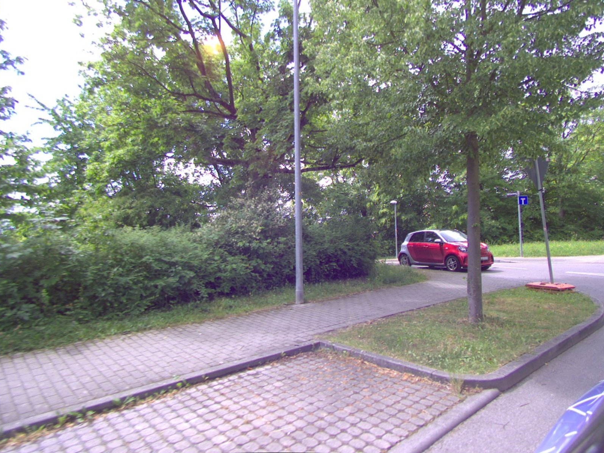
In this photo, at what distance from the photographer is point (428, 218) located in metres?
29.1

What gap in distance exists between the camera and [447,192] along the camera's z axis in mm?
28263

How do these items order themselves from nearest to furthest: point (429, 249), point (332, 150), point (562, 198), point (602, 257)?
point (332, 150), point (429, 249), point (602, 257), point (562, 198)

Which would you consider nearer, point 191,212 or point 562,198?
point 191,212

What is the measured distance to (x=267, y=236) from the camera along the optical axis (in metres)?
8.78

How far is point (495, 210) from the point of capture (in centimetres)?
2726

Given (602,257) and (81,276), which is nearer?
(81,276)

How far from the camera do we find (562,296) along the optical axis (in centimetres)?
760

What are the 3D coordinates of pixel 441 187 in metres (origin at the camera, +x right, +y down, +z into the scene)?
(10.47, -2.84, 28.96)

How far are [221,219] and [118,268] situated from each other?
2.90 meters

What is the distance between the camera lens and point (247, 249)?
8156 mm

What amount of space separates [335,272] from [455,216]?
20268 mm

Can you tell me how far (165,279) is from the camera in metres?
6.02

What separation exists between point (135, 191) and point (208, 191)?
4.56 meters

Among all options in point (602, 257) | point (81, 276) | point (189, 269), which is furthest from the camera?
point (602, 257)

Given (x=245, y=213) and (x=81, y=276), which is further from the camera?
(x=245, y=213)

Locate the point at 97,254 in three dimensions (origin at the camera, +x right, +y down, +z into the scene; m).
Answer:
(-3.27, 0.43, 5.81)

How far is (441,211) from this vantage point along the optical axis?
90.8ft

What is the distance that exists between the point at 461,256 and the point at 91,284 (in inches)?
455

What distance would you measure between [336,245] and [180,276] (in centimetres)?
405

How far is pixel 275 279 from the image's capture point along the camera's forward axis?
8.21 meters

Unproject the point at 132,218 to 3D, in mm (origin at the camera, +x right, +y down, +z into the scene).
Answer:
(-6705, -328, 14458)

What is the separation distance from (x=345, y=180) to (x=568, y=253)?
46.0 feet
